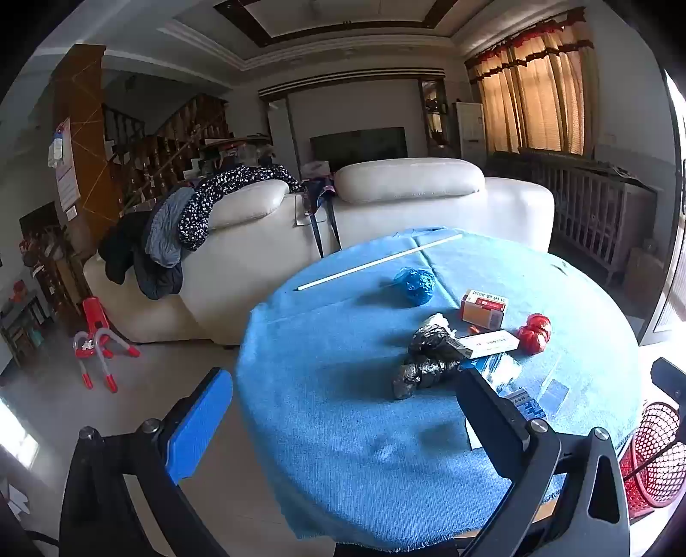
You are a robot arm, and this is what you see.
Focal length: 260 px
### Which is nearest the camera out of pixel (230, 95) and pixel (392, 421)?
pixel (392, 421)

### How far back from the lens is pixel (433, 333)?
13.2 in

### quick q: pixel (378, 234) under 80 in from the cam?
yep

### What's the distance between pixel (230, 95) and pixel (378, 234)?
190.4 in

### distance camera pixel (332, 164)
163.2 in

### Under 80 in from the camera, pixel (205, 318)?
yep

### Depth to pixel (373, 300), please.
21.8 in

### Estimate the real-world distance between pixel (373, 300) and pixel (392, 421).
11.5 in

